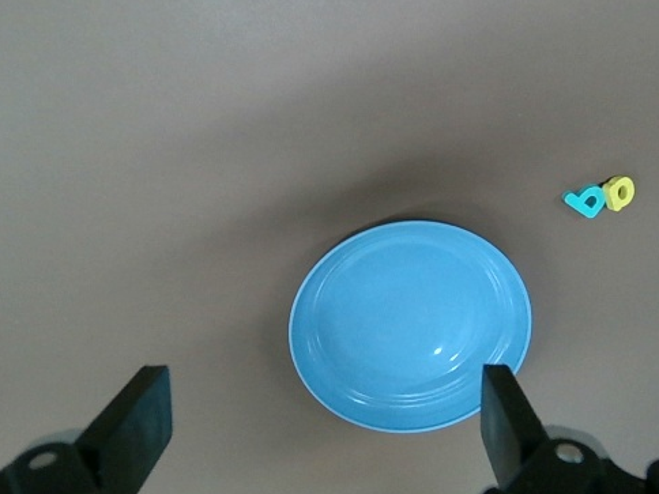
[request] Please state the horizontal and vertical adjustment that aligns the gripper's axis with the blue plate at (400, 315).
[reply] It's 4.3 centimetres right and 7.8 centimetres down.
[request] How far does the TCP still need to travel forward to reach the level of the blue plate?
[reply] That'd be 27.4 centimetres.
